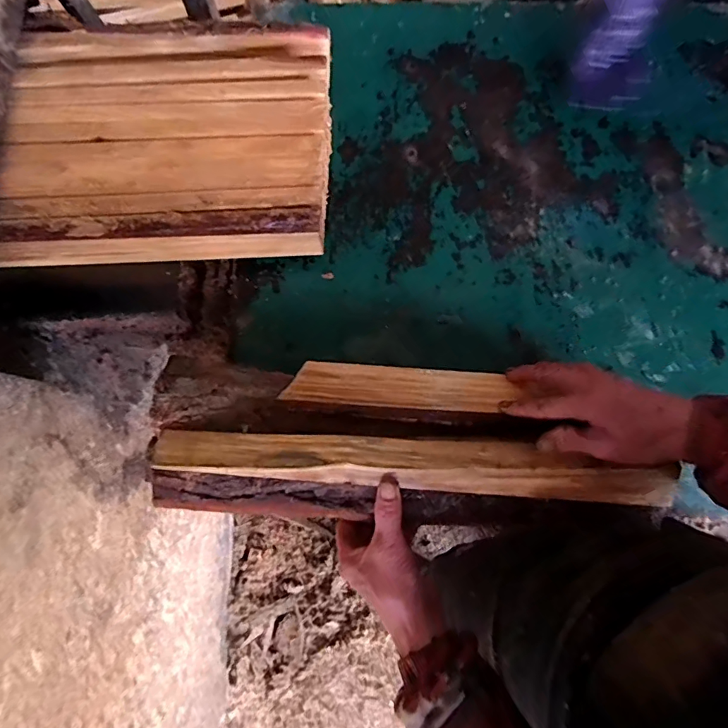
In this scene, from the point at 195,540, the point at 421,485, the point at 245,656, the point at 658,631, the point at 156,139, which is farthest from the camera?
the point at 245,656

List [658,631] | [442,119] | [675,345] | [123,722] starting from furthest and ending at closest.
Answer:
[123,722]
[442,119]
[675,345]
[658,631]

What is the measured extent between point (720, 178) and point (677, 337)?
21.3cm

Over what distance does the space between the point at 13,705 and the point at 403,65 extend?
0.844m

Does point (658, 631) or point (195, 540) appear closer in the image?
point (658, 631)

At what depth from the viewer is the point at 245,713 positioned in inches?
44.09

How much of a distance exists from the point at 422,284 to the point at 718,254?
348 mm

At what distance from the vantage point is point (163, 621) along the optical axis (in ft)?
2.599

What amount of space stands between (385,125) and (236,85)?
0.188 metres

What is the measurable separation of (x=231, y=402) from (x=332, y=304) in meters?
0.167

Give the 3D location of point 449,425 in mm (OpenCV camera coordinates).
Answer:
(83, 59, 448)

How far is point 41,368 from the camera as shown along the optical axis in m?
0.523

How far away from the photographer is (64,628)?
0.539m

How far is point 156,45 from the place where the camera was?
50.0cm

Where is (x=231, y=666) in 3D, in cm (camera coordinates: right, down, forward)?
(-31.4, 71.9, 109.8)

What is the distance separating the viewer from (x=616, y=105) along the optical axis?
574 mm

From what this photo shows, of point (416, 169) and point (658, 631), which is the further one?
point (416, 169)

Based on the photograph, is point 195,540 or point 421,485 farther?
point 195,540

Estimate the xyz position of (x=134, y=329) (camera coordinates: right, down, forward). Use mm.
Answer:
(-272, -41, 547)

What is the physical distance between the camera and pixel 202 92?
1.617 feet

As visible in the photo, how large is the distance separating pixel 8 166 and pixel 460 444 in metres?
0.535

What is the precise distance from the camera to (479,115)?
581mm

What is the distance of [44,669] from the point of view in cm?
50.2
